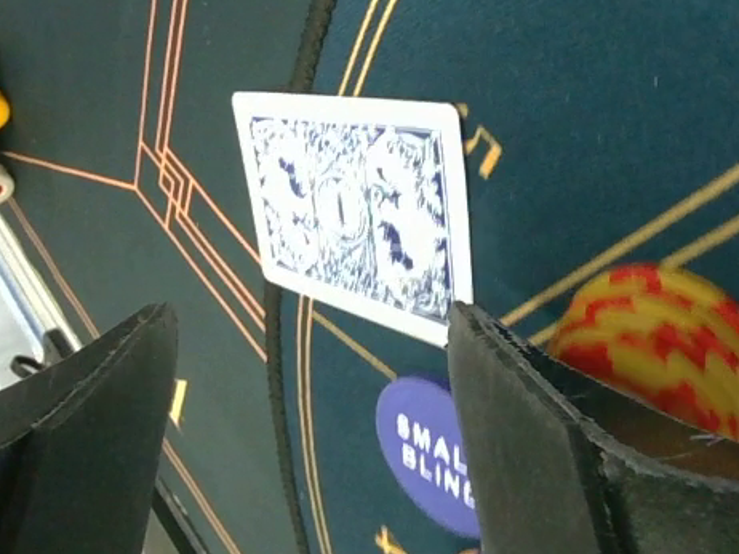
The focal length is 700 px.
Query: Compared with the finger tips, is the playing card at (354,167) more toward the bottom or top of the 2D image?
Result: Top.
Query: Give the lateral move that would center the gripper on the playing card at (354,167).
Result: 1.3 cm right.
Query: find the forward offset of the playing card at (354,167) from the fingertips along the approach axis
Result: 5.8 cm.
